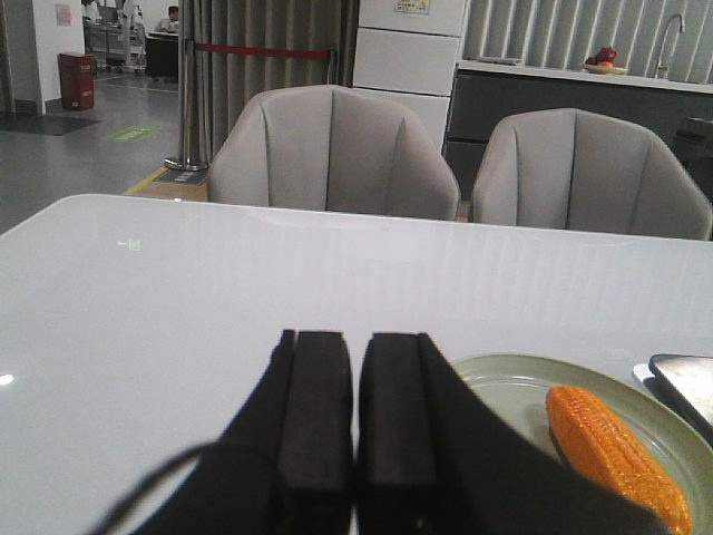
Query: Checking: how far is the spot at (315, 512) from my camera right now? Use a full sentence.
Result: The distance between the lens and the spot at (315, 512) is 7.2 cm.
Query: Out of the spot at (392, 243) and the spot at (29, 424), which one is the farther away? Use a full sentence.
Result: Of the spot at (392, 243) and the spot at (29, 424), the one with the larger depth is the spot at (392, 243).
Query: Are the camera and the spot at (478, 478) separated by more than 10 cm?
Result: no
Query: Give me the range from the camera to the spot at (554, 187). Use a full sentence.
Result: The z-distance from the camera to the spot at (554, 187) is 119.4 cm.
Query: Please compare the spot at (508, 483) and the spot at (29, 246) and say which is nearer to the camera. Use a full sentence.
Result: For the spot at (508, 483) versus the spot at (29, 246), closer to the camera is the spot at (508, 483).
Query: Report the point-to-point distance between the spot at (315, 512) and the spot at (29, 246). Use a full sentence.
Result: The spot at (29, 246) lies at a distance from the spot at (315, 512) of about 70.3 cm.
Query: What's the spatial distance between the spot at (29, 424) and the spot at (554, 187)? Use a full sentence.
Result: The distance from the spot at (29, 424) to the spot at (554, 187) is 107.4 cm.
